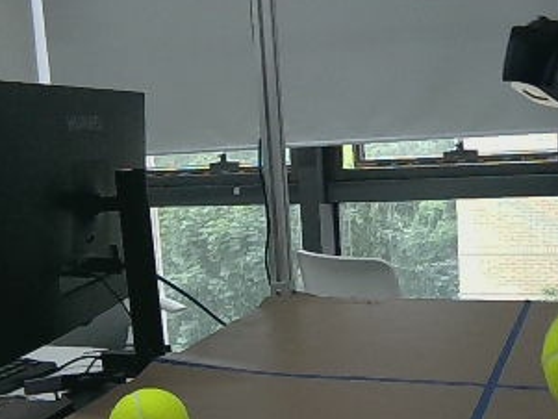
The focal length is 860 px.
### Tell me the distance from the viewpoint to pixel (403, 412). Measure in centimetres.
82.0 cm

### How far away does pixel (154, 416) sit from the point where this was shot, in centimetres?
71.3 cm

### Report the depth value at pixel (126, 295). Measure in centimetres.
126.6 cm

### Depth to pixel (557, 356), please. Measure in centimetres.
45.8 cm

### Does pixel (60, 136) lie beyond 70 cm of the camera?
yes

